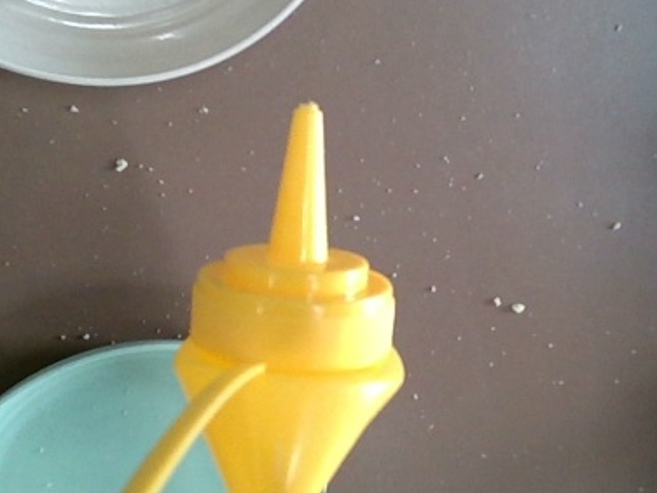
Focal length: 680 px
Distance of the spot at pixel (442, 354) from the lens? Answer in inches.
15.8 inches

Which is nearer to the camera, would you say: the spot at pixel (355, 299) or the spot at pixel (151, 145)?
the spot at pixel (355, 299)

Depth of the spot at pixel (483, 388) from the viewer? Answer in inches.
16.8 inches

